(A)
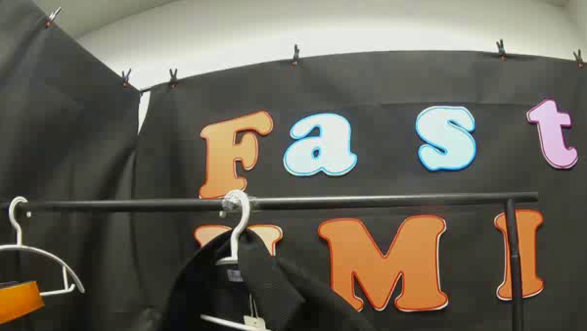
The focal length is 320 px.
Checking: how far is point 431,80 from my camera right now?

About 44.0 in

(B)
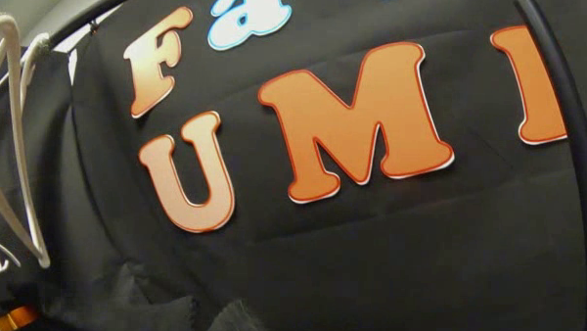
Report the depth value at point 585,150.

About 5.9 in

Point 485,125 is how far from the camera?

About 22.3 in

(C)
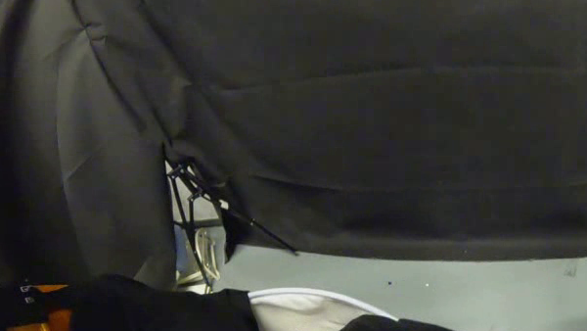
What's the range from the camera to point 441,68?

About 21.1 in

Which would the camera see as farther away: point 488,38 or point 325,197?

Point 325,197

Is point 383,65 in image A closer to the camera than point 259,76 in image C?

Nope

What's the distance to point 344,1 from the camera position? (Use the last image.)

About 20.3 in

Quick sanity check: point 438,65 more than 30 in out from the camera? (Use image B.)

Nope

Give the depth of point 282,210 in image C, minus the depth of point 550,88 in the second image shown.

19.1 in

